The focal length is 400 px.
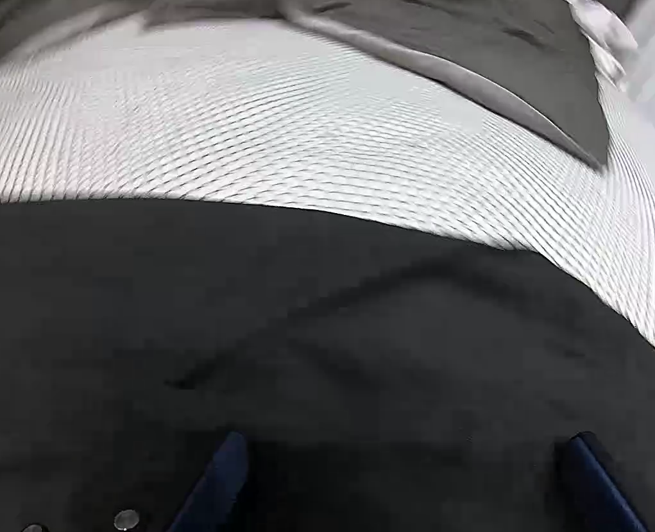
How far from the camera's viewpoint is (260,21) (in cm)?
45.8

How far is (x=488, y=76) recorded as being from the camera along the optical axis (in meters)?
0.366

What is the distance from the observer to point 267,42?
1.320ft

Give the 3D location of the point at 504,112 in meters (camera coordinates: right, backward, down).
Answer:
(0.179, -0.363, -0.171)

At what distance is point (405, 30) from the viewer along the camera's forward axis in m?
0.416

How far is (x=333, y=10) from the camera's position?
444 mm

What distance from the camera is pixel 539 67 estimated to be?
410mm

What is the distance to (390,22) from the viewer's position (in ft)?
1.397

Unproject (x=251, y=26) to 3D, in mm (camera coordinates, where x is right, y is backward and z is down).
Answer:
(-114, -440, -317)

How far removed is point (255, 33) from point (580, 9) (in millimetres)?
1037

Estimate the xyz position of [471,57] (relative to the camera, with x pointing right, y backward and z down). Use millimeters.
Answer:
(153, -388, -251)

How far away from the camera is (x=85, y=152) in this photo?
0.236 m

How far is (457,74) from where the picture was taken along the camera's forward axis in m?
0.376
